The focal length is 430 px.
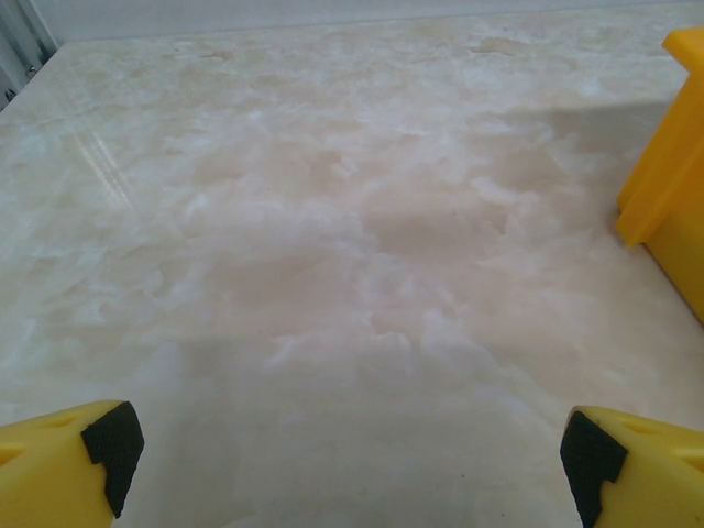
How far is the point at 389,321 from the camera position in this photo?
18.0 cm

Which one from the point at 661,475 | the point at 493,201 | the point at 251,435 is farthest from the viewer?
the point at 493,201

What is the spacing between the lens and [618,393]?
0.507ft

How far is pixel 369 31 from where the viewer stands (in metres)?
0.35

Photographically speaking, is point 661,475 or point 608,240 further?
point 608,240

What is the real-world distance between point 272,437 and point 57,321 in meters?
0.12

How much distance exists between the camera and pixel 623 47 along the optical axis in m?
0.31

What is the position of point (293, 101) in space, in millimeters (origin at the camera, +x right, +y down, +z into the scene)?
(-35, -113, 294)

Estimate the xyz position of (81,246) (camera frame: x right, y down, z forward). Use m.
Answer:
(-0.136, -0.011, 0.222)

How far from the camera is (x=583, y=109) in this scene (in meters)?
0.26

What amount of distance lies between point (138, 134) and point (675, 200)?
296mm

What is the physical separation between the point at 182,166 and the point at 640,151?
0.26 m

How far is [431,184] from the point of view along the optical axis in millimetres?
231

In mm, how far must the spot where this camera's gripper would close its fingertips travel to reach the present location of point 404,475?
63

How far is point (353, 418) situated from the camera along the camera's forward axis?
6.15 inches

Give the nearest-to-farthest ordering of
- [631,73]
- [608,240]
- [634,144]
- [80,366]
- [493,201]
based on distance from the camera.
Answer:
[80,366] < [608,240] < [493,201] < [634,144] < [631,73]

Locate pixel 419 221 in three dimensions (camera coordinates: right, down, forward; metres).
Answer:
(0.037, -0.023, 0.215)

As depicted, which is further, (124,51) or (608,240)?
(124,51)

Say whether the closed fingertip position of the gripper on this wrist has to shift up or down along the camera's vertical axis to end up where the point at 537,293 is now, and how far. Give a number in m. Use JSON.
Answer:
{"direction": "up", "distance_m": 0.023}

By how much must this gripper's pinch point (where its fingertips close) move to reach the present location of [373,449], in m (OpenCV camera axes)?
(0.009, 0.028, 0.055)

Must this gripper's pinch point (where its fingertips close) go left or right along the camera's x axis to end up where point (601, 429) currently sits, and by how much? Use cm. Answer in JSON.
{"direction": "right", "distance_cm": 4.7}

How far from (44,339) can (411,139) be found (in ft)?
0.70

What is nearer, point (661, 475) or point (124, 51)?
point (661, 475)

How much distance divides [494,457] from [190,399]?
11.2 centimetres

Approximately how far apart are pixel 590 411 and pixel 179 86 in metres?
0.33

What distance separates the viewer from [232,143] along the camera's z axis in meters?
0.27

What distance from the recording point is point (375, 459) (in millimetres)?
147
